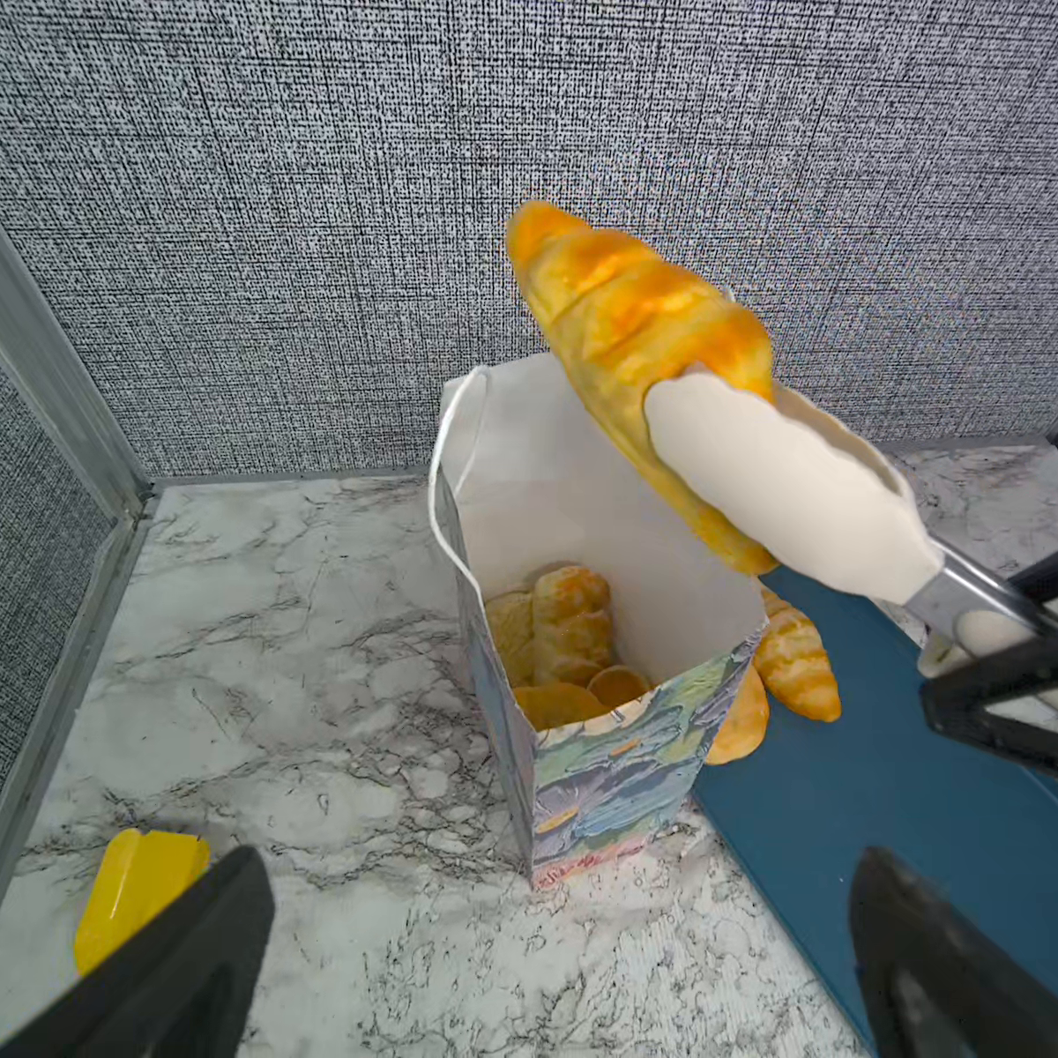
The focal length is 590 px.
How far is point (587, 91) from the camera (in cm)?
48.3
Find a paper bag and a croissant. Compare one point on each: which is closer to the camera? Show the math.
Paper bag: at (537, 497), depth ~ 45.1 cm
Croissant: at (630, 317), depth ~ 18.5 cm
Comparison: 18.5 < 45.1
Answer: croissant
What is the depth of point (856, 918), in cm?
8.8
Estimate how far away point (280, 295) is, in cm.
56.4
